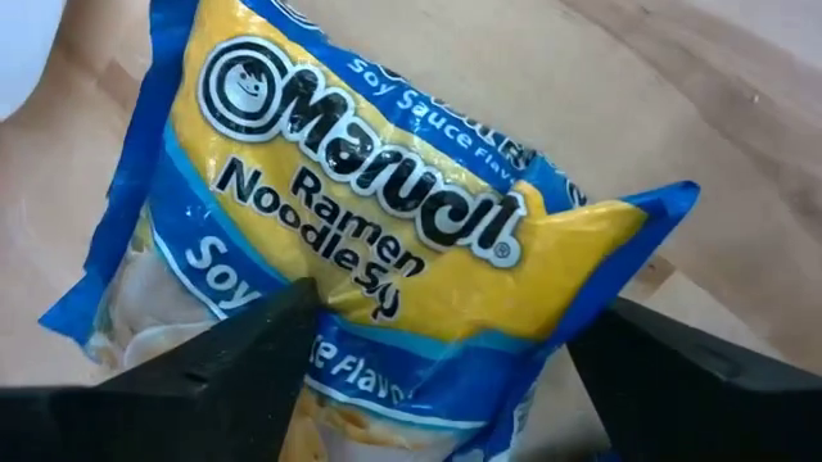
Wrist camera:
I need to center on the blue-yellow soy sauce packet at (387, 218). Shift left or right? left
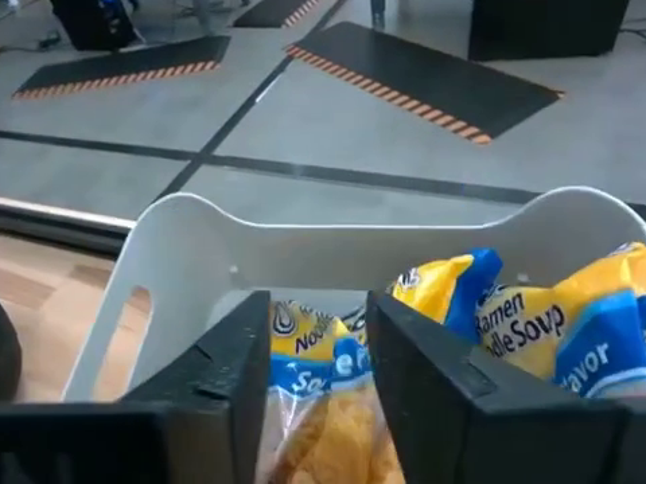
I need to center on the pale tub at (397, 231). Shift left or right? right
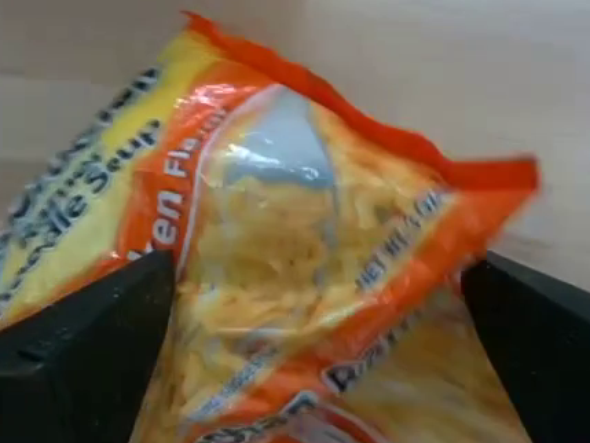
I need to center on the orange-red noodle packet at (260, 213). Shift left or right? left
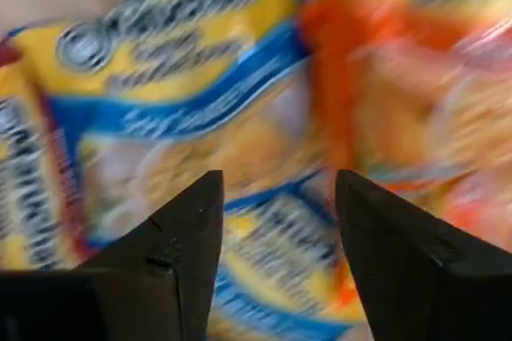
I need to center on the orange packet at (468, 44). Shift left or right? right
